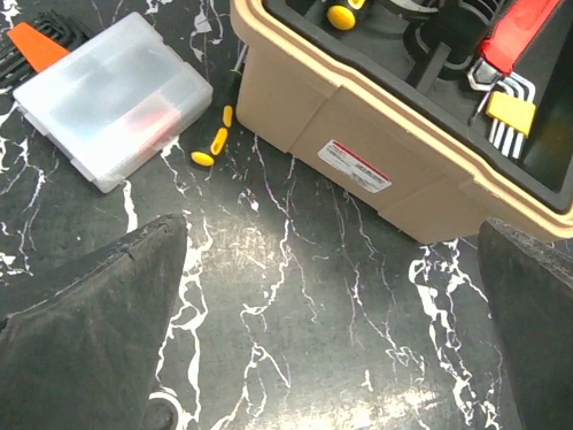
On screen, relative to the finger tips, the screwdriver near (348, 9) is higher.
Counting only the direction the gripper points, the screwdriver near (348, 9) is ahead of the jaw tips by 18.4 cm.
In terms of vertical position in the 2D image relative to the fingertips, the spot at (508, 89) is further up.
